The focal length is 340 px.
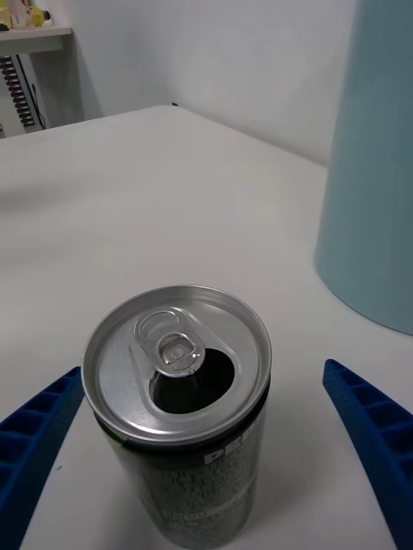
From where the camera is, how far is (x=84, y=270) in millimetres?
296

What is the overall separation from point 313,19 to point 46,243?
390 mm

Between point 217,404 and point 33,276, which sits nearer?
point 217,404

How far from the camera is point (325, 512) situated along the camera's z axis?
0.150 metres

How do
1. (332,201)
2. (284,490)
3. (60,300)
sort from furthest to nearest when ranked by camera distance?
1. (60,300)
2. (332,201)
3. (284,490)

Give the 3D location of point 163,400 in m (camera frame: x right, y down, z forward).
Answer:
(-0.010, 0.032, 0.087)

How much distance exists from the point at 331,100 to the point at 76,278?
14.10 inches

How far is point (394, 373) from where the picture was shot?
201mm

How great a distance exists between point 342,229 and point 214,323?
15.8cm

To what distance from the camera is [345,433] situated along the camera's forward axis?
0.176m

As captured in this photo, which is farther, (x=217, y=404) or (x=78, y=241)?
(x=78, y=241)

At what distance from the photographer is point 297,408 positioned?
0.188 metres

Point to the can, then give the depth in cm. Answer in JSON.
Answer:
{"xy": [180, 404], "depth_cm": 8.7}

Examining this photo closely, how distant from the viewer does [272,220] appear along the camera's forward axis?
341mm

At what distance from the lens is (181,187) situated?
410 mm

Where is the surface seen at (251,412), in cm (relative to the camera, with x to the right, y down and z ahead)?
(1.2, 3.4, 8.4)

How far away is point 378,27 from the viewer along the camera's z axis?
0.156 m

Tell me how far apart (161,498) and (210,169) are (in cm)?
40.5
